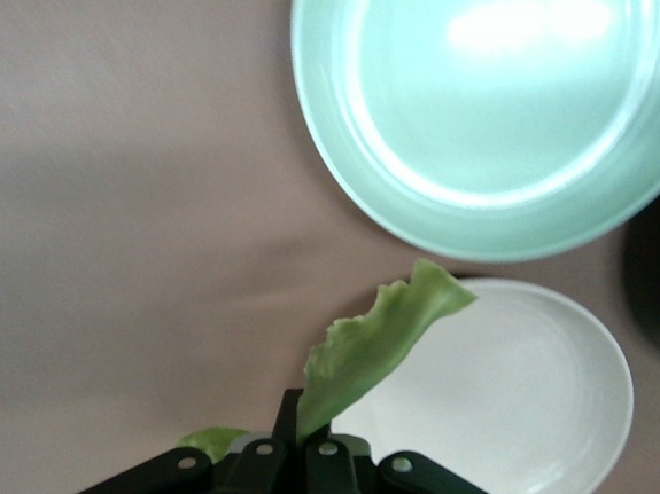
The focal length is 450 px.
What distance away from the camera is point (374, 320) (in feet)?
0.448

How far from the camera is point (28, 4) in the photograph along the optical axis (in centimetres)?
21.1

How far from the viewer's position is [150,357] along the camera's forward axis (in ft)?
0.894

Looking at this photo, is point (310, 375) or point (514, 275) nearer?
point (310, 375)

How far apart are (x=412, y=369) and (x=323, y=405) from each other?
15.0 centimetres

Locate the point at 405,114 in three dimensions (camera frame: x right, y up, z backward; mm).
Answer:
(37, 64, -217)

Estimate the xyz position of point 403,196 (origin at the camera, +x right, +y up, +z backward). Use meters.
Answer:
(0.036, 0.025, -0.221)

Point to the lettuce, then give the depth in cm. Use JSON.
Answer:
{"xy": [366, 346], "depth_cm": 13.2}

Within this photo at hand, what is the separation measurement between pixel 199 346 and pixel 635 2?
0.938ft

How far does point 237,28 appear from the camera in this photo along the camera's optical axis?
215 mm

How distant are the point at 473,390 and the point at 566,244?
0.368ft

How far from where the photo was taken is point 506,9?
0.204 metres

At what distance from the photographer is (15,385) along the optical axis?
11.00 inches

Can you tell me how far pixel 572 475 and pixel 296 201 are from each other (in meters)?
0.247

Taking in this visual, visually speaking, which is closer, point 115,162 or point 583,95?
point 583,95

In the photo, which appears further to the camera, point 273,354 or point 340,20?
point 273,354

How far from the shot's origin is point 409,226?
0.218m

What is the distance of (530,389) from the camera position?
0.272 metres
